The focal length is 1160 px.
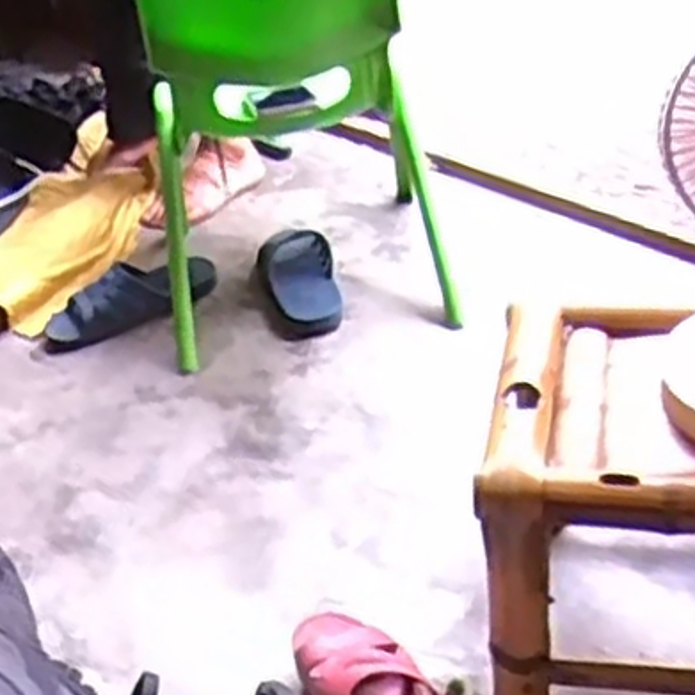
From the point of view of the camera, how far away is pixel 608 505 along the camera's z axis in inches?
33.44

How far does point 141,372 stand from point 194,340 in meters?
0.09

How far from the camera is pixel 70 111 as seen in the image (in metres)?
2.15

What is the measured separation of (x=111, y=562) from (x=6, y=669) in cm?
59.6

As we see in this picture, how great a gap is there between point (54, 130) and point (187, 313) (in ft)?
2.12

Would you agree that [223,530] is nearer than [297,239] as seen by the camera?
Yes

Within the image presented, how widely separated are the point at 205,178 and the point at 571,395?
3.381 ft

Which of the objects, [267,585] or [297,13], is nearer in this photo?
[267,585]

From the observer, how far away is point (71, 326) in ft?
5.10

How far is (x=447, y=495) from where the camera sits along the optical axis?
1234 millimetres

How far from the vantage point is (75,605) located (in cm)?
116.5

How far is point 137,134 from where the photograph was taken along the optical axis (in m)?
1.94

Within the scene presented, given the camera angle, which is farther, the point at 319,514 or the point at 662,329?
the point at 319,514

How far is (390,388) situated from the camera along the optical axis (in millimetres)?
1381

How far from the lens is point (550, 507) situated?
2.811 ft

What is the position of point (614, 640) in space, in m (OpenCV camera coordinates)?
(0.235, 0.259, 1.055)

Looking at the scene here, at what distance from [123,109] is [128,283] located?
498 millimetres

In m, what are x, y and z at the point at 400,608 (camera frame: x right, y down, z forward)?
(0.051, 0.249, 1.130)

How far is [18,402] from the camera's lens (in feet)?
4.78

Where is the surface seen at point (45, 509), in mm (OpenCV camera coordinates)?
(-332, 178, 1278)

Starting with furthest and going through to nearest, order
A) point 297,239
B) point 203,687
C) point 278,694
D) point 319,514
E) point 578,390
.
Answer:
point 297,239
point 319,514
point 203,687
point 578,390
point 278,694

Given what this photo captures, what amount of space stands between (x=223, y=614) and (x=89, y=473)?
27.2cm

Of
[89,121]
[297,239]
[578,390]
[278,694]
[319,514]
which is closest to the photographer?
[278,694]
